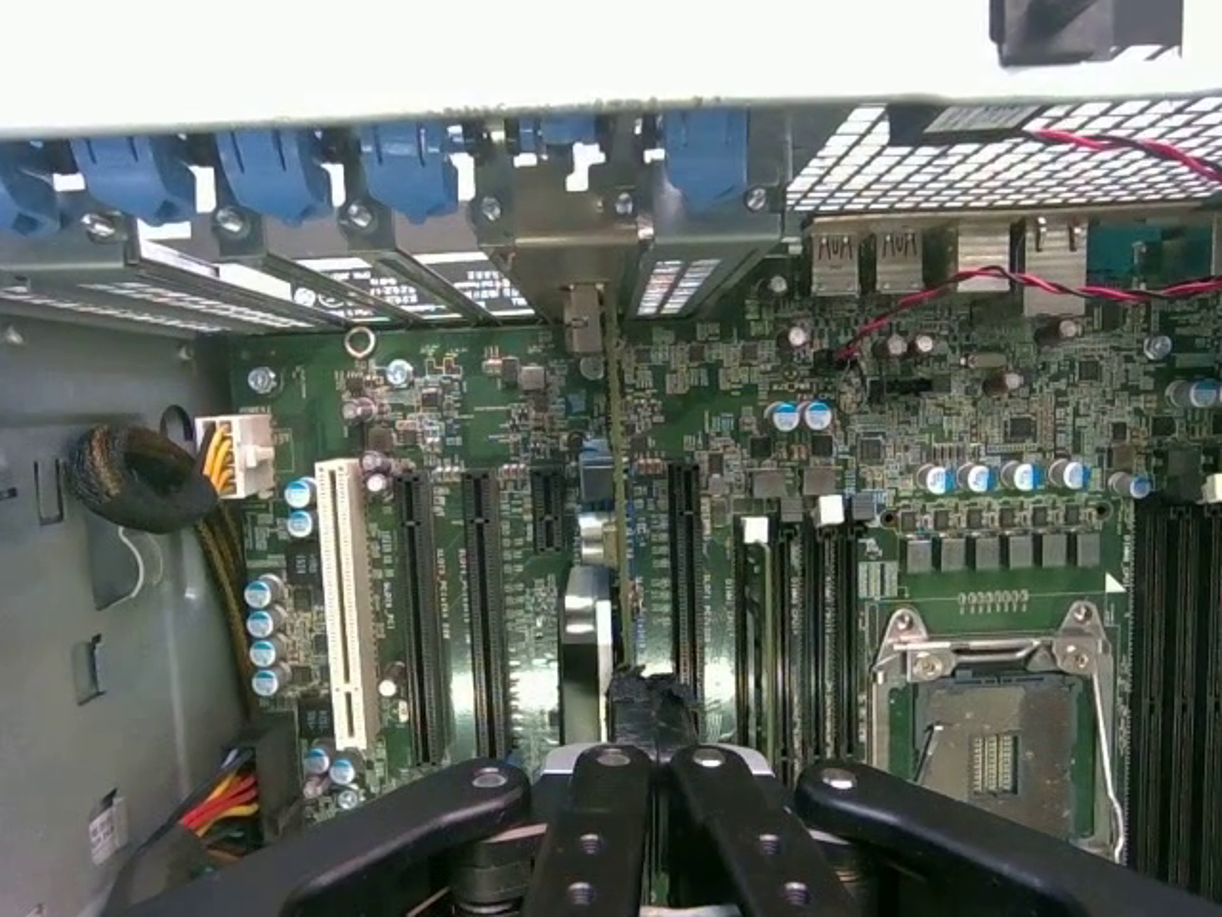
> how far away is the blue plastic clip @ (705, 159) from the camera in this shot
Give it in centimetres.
10.4 cm
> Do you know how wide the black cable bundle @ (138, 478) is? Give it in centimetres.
2.9 cm
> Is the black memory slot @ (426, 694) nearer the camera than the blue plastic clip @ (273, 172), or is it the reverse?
the blue plastic clip
